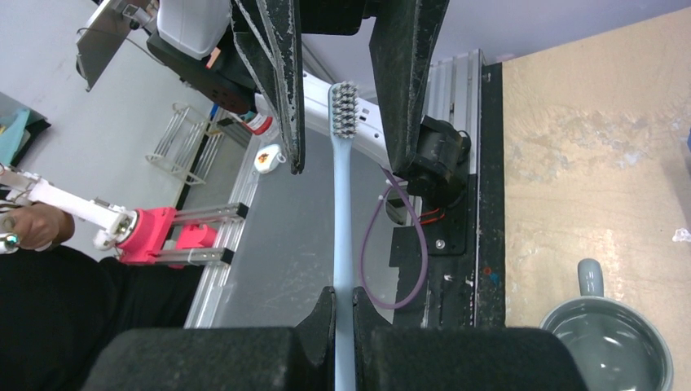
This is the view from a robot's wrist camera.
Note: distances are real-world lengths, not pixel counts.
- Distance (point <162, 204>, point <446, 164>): 2.66 metres.
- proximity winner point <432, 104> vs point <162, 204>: Point <432, 104>.
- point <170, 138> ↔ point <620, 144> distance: 2.84 metres.
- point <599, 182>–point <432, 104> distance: 0.31 metres.
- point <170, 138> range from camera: 2.67 metres.
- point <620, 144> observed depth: 0.45 metres.
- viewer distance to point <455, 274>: 0.49 metres.
